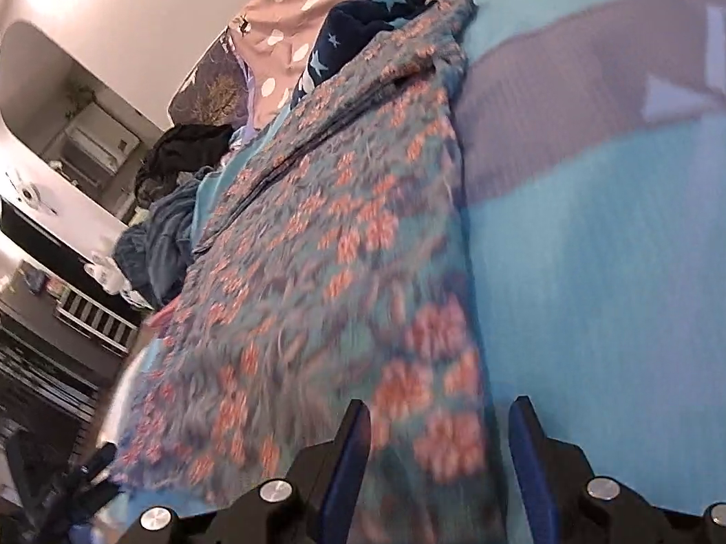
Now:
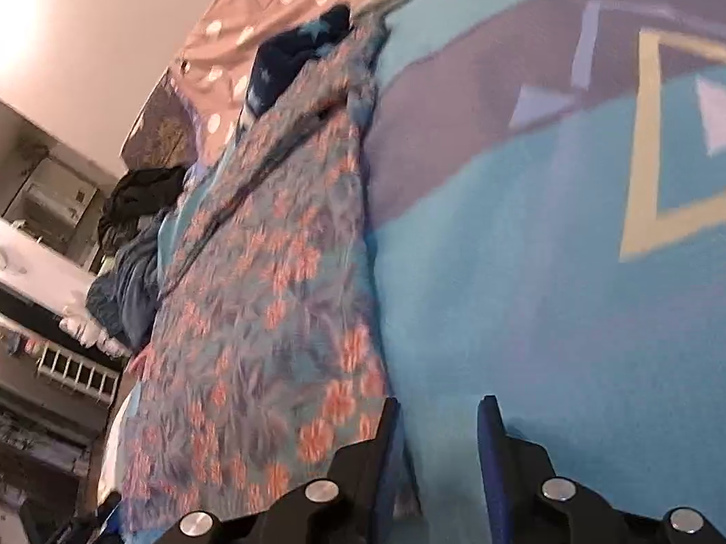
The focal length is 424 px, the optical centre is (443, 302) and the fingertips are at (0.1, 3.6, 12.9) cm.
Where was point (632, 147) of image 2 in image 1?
out of view
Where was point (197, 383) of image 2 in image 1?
[221, 345]
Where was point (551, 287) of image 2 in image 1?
[709, 302]
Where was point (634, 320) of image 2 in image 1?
out of view
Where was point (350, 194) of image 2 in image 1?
[446, 159]
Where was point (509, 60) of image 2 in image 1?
[631, 49]
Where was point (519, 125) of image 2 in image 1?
[653, 116]
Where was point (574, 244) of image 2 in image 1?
out of view
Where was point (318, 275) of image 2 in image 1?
[396, 244]
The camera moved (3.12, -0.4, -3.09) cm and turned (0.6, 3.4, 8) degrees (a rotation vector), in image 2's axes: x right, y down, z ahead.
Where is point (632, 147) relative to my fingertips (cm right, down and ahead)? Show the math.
In image 1: out of view, so can't triangulate
Depth by eye ≈ 14.5 cm
Right of the camera ≈ 7.3 cm
Down from the camera ≈ -6.0 cm
Offset = (right, down, depth) - fingertips = (7.3, -6.0, 14.5) - (0.1, 3.6, 12.9) = (7.2, -9.6, 1.6) cm
If I closed now, would that point be between the fingertips? no
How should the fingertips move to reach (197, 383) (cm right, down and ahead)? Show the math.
In image 1: (221, 345)
Lens distortion: too large to triangulate
Depth by eye ≈ 25.1 cm
Right of the camera ≈ -16.8 cm
Down from the camera ≈ 5.5 cm
Offset = (right, down, depth) - fingertips = (-16.8, 5.5, 25.1) - (0.1, 3.6, 12.9) = (-16.9, 1.9, 12.2) cm
If I closed now, would that point be between the fingertips? no
